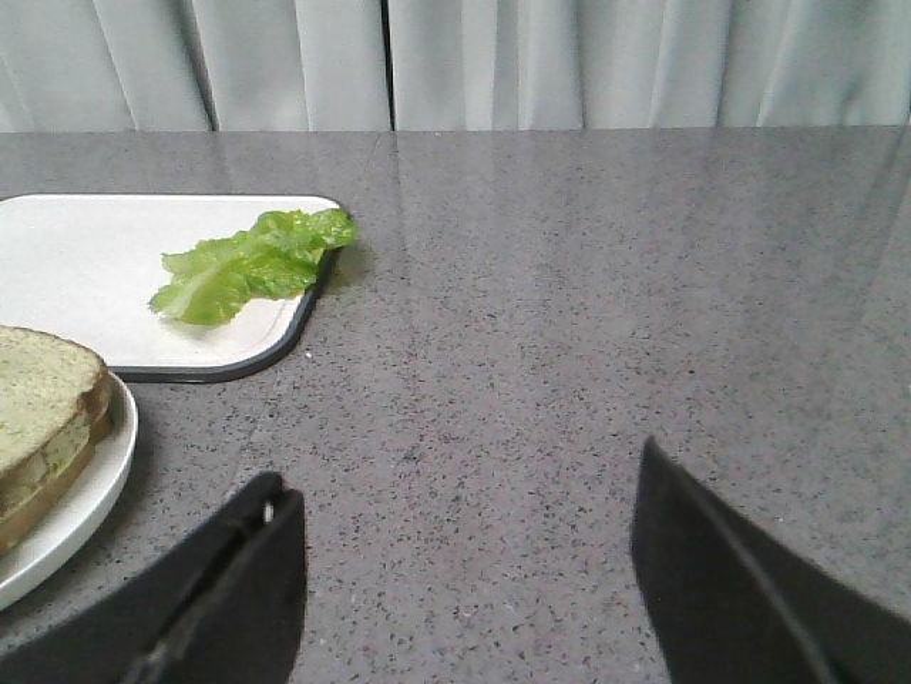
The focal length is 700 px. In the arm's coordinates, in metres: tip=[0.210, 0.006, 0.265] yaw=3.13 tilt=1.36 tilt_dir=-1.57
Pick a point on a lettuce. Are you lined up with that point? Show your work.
Lettuce: pixel (271, 260)
Spot straight below the gripper: below the picture
Error right in the picture ≈ -0.136 m
Error up in the picture ≈ 0.344 m
Picture right, in the arm's axes = (cos(yaw), sin(yaw)) = (cos(3.13), sin(3.13)) = (-1.000, 0.012)
Picture up, in the arm's axes = (-sin(yaw), cos(yaw)) = (-0.012, -1.000)
Move = error right × picture right + error up × picture up = -0.136 × (-1.000, 0.012) + 0.344 × (-0.012, -1.000) = (0.132, -0.346) m
Target = tip + move = (0.210, 0.006) + (0.132, -0.346) = (0.342, -0.340) m
Length of the move = √(0.132² + (-0.346)²) = 0.370 m
Lined up (within 0.02 m)? 0.370 ≥ 0.02, so no
